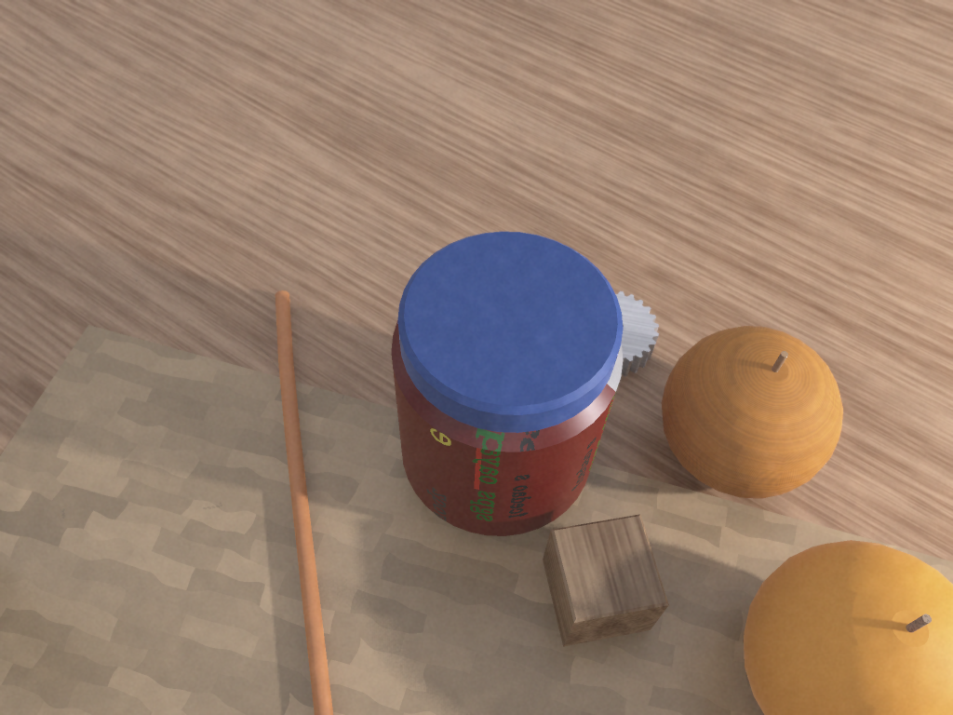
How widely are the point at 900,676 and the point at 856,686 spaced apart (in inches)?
0.48

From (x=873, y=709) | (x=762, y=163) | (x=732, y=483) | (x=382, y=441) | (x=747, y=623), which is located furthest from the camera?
(x=762, y=163)

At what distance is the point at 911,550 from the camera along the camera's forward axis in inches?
12.91

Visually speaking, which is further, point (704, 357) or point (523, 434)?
point (704, 357)

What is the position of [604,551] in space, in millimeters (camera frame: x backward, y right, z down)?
(-290, 44, 67)

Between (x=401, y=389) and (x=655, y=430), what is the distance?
131 mm

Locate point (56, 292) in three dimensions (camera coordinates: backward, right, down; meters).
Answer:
(-0.384, -0.192, -0.030)

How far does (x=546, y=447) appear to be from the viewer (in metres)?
0.261

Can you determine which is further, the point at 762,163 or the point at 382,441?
the point at 762,163

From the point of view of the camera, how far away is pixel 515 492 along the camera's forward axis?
28.6cm

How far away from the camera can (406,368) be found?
0.266 metres

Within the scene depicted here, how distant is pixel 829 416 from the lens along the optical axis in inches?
11.78

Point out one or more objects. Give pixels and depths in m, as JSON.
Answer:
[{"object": "block", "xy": [603, 580], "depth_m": 0.285}]

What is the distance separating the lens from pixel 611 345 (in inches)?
10.18

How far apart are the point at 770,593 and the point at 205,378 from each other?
24.0 cm

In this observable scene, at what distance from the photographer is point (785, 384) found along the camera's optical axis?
0.296 meters

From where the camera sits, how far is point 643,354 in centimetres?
36.3
